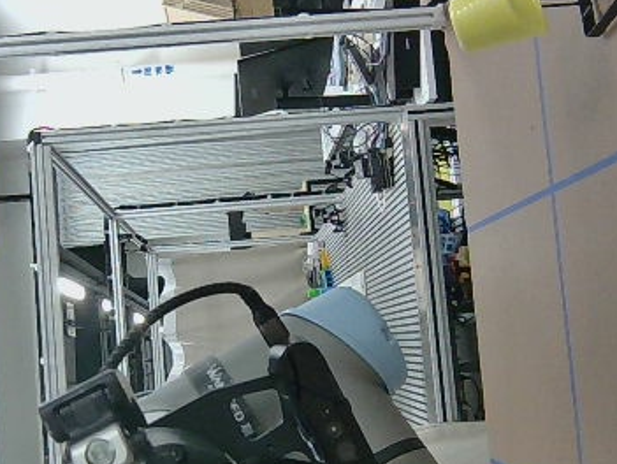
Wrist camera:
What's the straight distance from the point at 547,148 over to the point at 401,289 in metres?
1.22

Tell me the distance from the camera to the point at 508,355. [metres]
1.27

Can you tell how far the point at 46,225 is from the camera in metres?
2.07

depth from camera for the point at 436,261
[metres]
2.07

